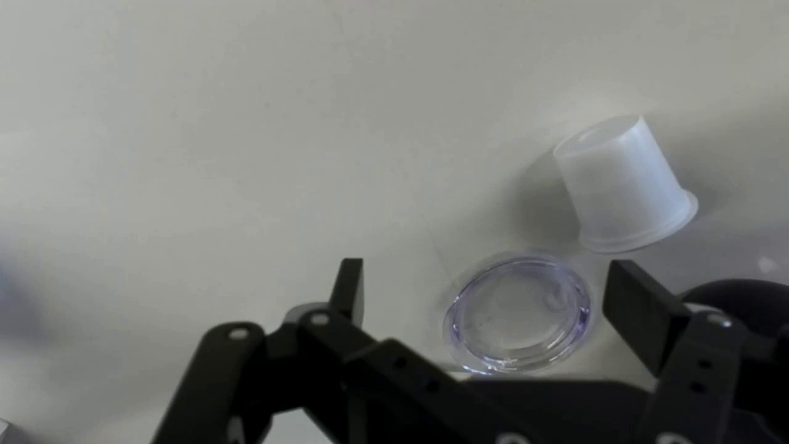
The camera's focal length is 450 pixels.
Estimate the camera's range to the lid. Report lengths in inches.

10.2 inches

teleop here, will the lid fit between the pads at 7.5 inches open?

Yes

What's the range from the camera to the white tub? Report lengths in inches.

7.2 inches

